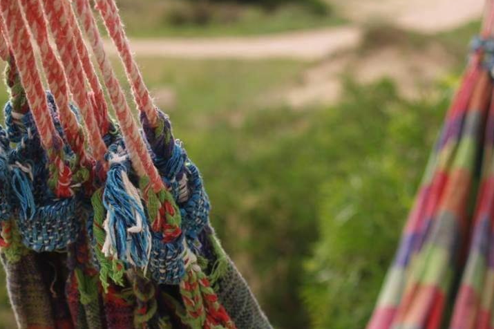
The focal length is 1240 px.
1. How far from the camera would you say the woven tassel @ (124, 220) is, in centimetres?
Roughly 83.5 cm.
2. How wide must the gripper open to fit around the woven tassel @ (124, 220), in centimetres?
Maybe 2.8 cm.
